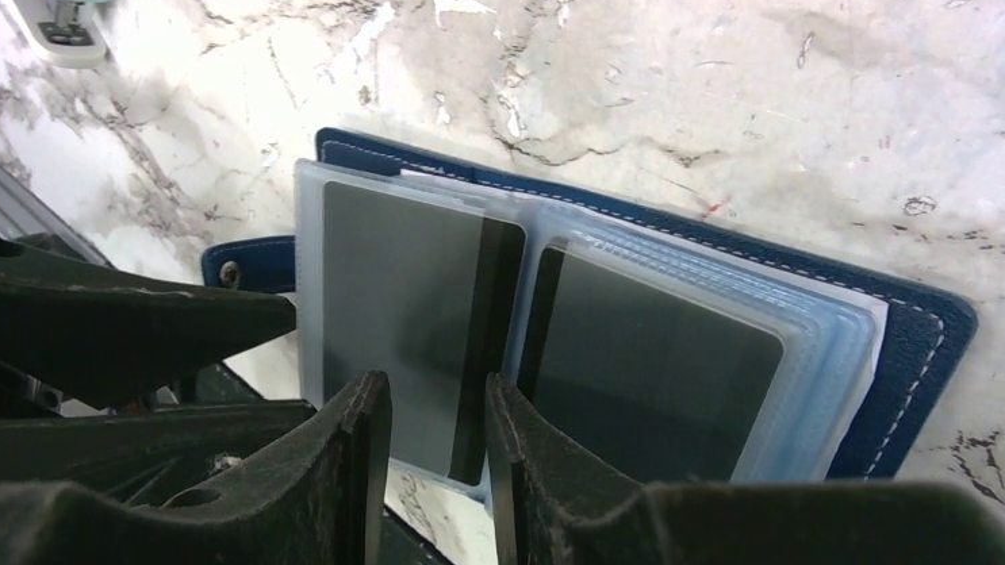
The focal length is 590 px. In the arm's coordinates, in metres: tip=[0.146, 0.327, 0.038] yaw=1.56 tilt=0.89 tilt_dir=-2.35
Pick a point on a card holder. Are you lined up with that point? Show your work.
Card holder: at (932, 321)
Where the gripper would land if lowered straight down: (464, 371)
Error right in the picture ~ 0.093 m
Error up in the picture ~ 0.031 m
Picture right, in the arm's axes = (cos(yaw), sin(yaw)) = (cos(1.56), sin(1.56)) = (0.011, 1.000)
Picture up, in the arm's axes = (-sin(yaw), cos(yaw)) = (-1.000, 0.011)
Move = error right * picture right + error up * picture up = 0.093 * (0.011, 1.000) + 0.031 * (-1.000, 0.011) = (-0.030, 0.093) m
Goal = tip + move = (0.146, 0.327) + (-0.030, 0.093) = (0.116, 0.420) m
Length of the move = sqrt((-0.030)**2 + 0.093**2) = 0.098 m
Lined up (within 0.02 m)? 0.098 >= 0.02, so no
